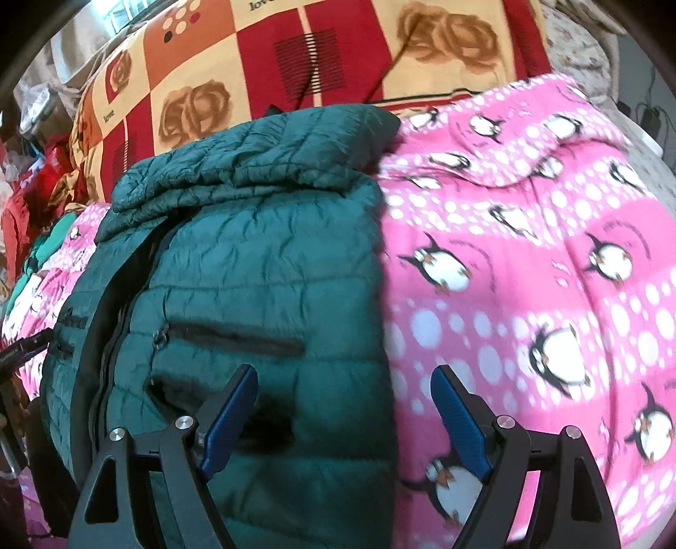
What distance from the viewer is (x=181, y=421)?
2.66 inches

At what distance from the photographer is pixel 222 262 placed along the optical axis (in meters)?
0.18

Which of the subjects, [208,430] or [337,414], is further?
[337,414]

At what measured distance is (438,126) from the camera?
294 millimetres

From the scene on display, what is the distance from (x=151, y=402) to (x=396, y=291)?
17.8cm

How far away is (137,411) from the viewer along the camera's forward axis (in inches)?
4.82

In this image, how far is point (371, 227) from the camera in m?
0.18

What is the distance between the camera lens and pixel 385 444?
0.339 feet

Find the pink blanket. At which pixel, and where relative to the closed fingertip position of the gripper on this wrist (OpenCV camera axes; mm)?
(528, 275), offset (147, -56, 37)

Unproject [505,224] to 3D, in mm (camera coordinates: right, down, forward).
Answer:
(156, -71, 203)

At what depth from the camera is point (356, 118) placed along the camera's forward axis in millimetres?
239

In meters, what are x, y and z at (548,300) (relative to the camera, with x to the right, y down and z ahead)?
(0.157, 0.001, 0.152)

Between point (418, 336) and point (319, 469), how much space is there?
0.303 feet

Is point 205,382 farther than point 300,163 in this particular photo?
No

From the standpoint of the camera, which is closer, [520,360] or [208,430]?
[208,430]

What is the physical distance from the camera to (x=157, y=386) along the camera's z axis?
13.1cm

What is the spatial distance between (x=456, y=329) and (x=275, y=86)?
463mm

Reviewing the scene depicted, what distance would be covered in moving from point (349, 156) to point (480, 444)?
237mm
